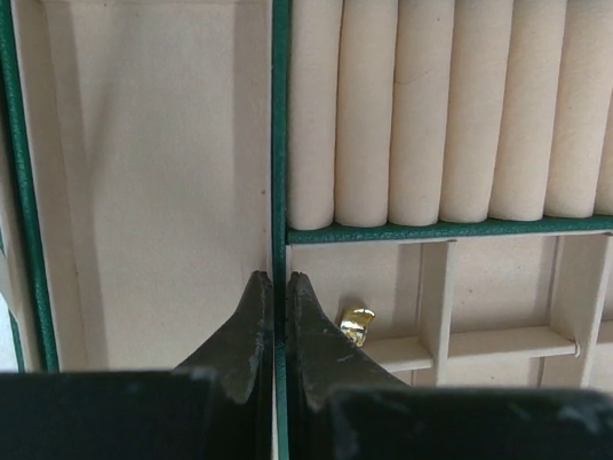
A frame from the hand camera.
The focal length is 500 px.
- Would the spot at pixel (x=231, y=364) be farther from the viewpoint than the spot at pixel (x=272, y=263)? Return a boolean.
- False
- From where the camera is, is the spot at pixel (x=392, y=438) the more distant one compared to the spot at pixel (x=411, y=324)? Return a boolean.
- False
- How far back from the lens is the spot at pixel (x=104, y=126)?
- I'd estimate 0.141 meters.
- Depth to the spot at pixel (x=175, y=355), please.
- Approximately 0.164 meters.
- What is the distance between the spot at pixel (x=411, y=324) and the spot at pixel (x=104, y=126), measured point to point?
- Approximately 0.121 meters.
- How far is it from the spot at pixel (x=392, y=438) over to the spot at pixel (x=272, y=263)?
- Approximately 0.111 meters.
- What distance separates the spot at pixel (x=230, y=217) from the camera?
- Maybe 0.155 meters.
